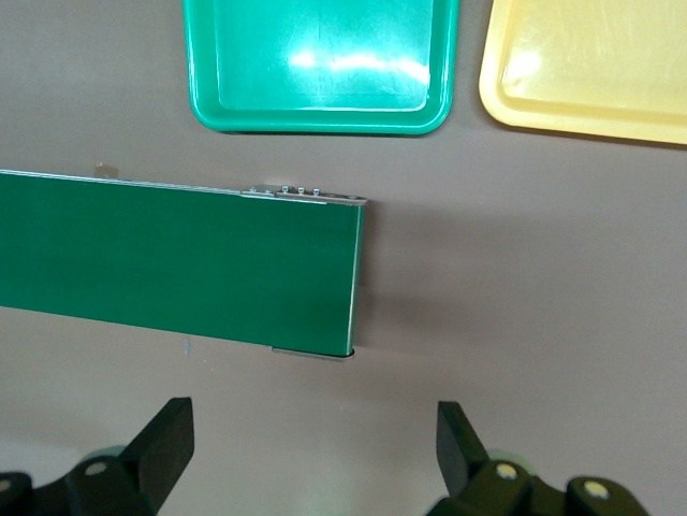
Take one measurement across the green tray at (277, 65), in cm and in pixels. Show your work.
True size ≈ 25.2 cm
Edge pixels: (188, 67), (453, 67)
Apparent size = 453 - 188 = 265 px
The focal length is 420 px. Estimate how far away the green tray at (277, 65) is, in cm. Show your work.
Depth = focal length · true size / apparent size = 420 · 25.2 / 265 = 39.9 cm
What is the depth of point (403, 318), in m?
0.46
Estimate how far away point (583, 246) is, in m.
0.41
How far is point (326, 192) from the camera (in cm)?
43.8
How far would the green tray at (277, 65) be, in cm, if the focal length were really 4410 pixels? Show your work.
Depth = focal length · true size / apparent size = 4410 · 25.2 / 265 = 419.4 cm
